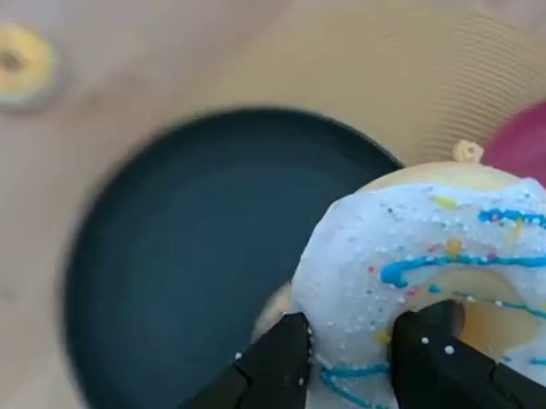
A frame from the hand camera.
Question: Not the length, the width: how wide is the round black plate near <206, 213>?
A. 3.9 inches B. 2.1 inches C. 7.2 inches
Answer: A

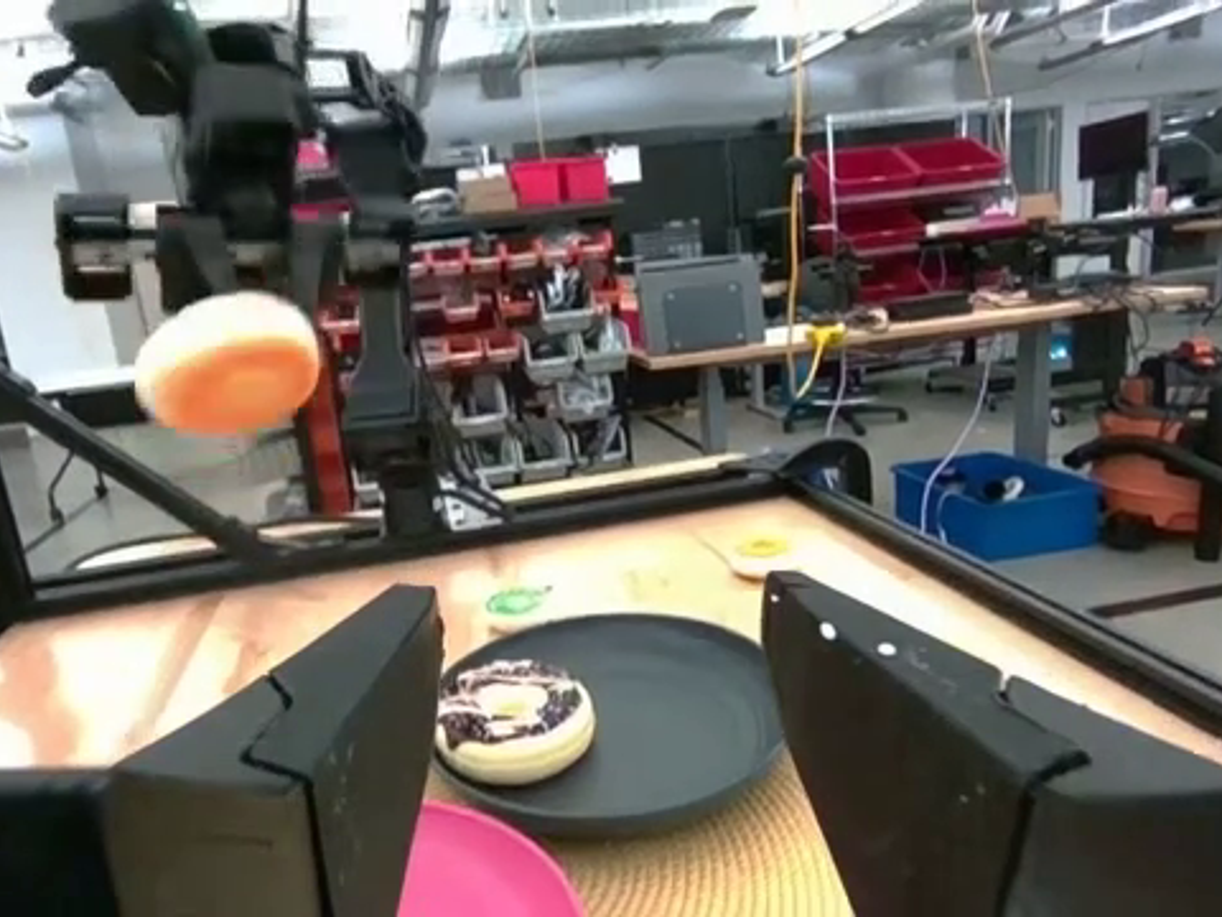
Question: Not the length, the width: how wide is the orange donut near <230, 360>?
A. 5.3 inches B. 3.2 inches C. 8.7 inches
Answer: B

